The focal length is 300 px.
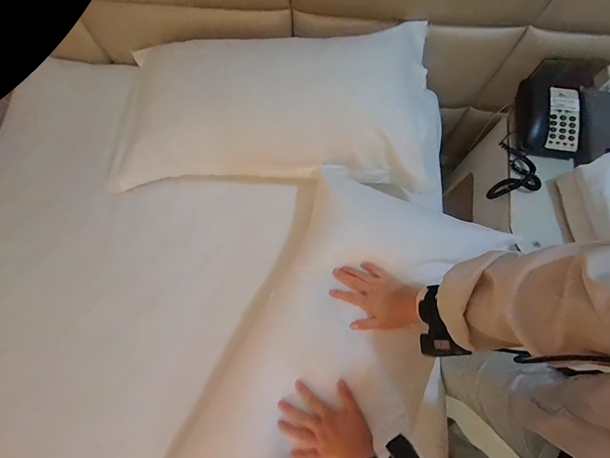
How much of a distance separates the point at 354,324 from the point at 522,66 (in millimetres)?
919

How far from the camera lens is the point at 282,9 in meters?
0.80

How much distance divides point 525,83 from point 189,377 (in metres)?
1.12

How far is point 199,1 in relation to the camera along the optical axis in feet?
2.62

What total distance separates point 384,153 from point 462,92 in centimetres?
54.0

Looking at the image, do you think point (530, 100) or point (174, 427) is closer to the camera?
point (174, 427)

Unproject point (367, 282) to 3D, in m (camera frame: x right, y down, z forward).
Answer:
(0.120, 0.103, 0.577)

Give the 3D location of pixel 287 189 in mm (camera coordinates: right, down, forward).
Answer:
(-48, -110, 836)

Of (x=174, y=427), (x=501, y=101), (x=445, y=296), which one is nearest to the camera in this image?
(x=445, y=296)

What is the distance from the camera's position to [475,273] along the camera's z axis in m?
0.41

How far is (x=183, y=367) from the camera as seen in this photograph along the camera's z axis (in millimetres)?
708

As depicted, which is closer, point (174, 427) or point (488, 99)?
point (174, 427)

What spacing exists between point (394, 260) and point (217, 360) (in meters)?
0.49

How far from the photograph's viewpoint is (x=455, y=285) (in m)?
0.42

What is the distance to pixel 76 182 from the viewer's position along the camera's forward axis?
0.81 meters

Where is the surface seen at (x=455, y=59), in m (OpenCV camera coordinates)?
(0.460, -0.520, 0.921)

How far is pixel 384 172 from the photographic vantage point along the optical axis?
73.8cm

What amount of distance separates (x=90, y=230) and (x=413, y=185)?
82.4 cm

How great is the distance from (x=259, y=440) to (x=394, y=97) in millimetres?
828

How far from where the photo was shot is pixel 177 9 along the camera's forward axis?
2.697ft

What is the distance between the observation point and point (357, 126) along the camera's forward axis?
696 mm

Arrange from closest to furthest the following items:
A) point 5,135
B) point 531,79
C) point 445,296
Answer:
point 445,296 → point 531,79 → point 5,135

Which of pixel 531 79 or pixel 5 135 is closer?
pixel 531 79
